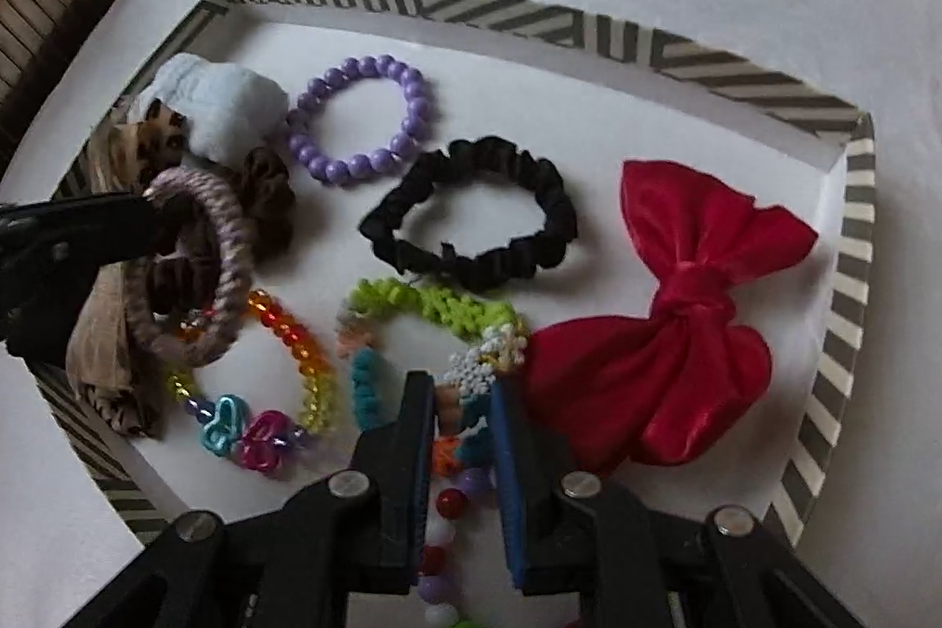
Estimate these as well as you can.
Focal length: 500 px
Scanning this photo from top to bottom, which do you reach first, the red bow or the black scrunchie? the black scrunchie
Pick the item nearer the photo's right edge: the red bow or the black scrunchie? the red bow
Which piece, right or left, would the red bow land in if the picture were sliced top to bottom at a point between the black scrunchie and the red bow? right
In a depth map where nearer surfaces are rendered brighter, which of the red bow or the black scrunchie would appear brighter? the red bow
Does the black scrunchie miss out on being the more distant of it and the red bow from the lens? no
